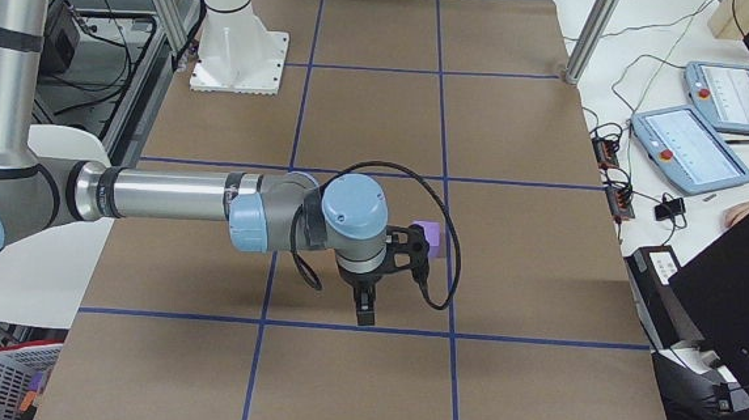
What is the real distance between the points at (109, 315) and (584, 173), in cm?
117.2
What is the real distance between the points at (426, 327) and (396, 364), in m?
0.100
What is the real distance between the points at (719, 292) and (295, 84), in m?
1.121
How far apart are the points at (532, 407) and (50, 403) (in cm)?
92.3
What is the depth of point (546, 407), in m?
0.922
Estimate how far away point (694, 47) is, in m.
1.694
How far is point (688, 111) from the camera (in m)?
1.473
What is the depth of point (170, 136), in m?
1.305
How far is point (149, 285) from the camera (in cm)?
106.2
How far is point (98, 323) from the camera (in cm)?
101.1
